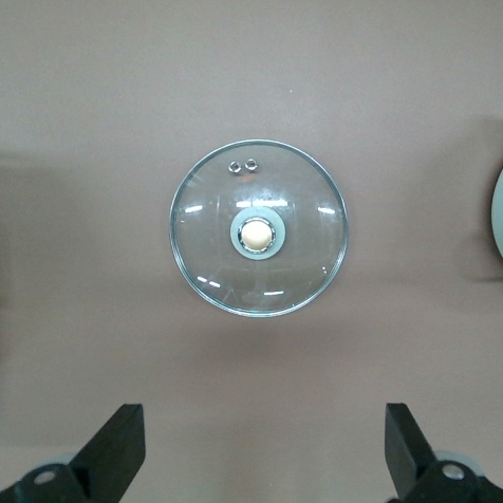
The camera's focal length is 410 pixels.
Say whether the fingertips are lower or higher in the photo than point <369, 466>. higher
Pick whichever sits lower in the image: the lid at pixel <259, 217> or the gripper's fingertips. the gripper's fingertips
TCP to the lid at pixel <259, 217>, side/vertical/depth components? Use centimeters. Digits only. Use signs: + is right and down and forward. -3.3, -8.3, +38.3
